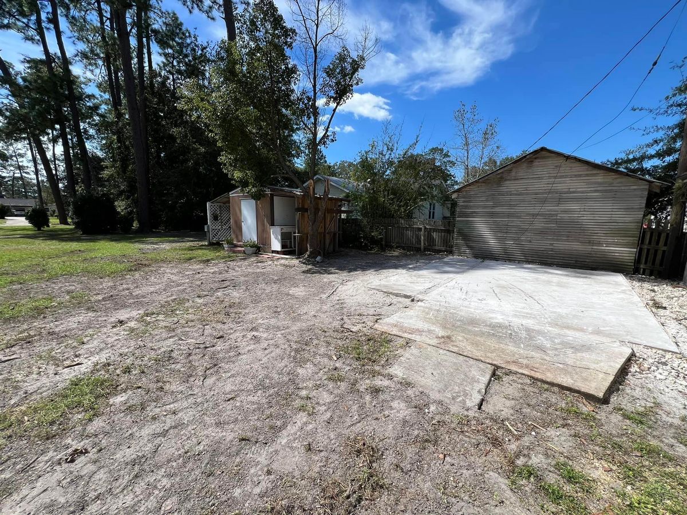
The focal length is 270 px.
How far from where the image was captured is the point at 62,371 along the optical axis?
8.98 feet

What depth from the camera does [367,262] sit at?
9.51m

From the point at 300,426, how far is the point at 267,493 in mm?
534

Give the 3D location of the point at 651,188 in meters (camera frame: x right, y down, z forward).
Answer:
(8.49, -1.90, 7.44)

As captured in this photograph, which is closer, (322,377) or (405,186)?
(322,377)

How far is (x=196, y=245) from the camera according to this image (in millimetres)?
12875

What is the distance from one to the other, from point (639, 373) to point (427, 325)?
2.15 m

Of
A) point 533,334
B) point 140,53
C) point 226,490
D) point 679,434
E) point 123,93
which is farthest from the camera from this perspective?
point 123,93

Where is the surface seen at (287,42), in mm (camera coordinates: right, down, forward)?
(-1732, -6619, 8297)

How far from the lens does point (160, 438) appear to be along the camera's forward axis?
1.93 m

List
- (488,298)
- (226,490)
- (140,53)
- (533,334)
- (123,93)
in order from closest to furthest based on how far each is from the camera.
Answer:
1. (226,490)
2. (533,334)
3. (488,298)
4. (140,53)
5. (123,93)

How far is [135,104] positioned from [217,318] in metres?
19.4

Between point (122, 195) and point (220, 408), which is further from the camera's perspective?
point (122, 195)

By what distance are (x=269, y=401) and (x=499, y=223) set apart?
10.0m

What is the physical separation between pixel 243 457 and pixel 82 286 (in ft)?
21.0

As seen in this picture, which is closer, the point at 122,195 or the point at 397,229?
the point at 397,229

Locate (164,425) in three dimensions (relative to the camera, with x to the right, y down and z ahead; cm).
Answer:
(-137, 128, 206)

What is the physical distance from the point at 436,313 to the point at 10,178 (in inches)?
3871

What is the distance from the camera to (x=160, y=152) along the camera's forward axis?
20031 millimetres

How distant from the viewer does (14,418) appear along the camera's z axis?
6.88 feet

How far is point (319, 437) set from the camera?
1.95 m

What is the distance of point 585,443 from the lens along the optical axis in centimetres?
192

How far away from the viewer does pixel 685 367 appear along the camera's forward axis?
2.86m
